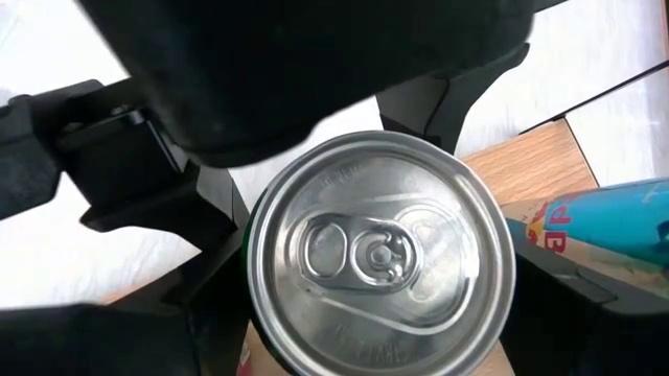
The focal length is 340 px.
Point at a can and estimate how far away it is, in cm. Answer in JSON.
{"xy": [382, 266], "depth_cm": 7.7}
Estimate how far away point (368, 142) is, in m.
0.084
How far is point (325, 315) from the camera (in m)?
0.074
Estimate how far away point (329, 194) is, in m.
0.082
